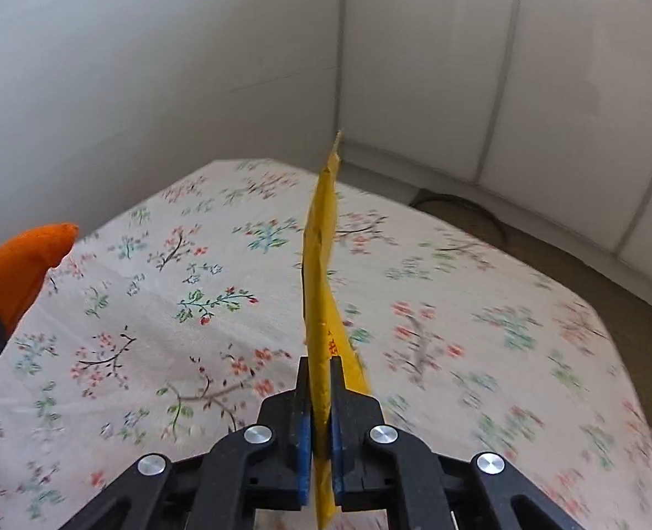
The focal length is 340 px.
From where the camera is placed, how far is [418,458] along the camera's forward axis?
64 millimetres

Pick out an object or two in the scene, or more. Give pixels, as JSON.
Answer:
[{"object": "yellow wrapper", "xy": [322, 274]}]

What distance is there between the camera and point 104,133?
382mm

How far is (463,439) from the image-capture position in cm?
15.6

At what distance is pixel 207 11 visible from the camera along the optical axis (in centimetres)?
41.1

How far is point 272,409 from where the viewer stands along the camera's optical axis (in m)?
0.088

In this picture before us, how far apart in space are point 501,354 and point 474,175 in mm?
654

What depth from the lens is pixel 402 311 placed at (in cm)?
21.7

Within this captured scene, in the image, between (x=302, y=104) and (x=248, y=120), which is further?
(x=302, y=104)

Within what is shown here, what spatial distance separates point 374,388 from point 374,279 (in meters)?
0.082

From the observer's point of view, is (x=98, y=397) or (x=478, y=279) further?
(x=478, y=279)

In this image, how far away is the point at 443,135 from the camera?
729mm

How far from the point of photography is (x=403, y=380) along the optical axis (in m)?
0.181

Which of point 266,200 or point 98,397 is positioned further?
point 266,200

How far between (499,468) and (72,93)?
20.40 inches

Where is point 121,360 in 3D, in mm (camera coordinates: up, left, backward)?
(-60, 132, -185)

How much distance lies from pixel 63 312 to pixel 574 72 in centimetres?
85.1

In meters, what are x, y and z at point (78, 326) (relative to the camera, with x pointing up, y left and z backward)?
(-0.042, 0.182, -0.201)
